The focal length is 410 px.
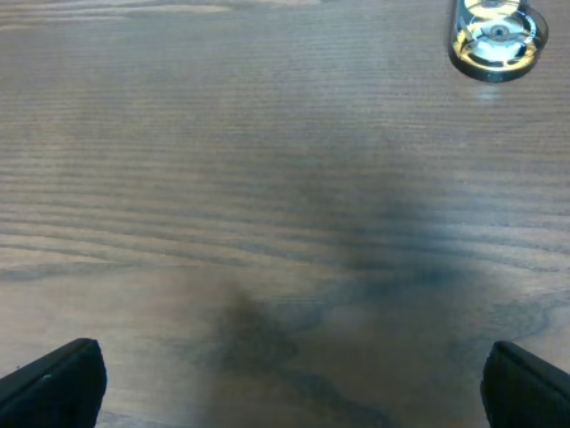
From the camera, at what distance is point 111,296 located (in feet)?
0.636

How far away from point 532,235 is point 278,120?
136mm

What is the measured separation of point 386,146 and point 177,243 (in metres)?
0.114

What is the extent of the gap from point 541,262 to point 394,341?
0.071 m

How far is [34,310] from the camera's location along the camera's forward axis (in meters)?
0.197

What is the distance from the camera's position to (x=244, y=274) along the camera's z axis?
0.188m

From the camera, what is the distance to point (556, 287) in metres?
0.165

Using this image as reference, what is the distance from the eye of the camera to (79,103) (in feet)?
0.842

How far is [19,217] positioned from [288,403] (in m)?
0.174

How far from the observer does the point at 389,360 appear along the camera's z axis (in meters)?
0.163

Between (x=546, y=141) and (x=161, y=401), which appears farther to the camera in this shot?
(x=546, y=141)

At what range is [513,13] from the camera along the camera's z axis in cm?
21.8

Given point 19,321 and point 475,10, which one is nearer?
point 19,321

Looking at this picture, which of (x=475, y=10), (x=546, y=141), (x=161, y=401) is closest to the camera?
(x=161, y=401)

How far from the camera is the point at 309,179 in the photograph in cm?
20.6

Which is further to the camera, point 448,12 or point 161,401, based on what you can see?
point 448,12

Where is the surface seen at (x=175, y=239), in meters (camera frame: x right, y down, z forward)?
(-0.053, 0.012, 0.202)

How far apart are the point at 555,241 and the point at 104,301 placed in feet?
0.665

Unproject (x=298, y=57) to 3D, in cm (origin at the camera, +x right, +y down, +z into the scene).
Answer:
(0.8, -9.3, 24.5)

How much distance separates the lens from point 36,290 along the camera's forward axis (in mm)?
202

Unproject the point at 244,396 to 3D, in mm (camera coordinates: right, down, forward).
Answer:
(-16, 73, 165)

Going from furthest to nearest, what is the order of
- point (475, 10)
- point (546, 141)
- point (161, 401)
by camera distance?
point (475, 10), point (546, 141), point (161, 401)

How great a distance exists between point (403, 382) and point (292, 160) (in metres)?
0.115
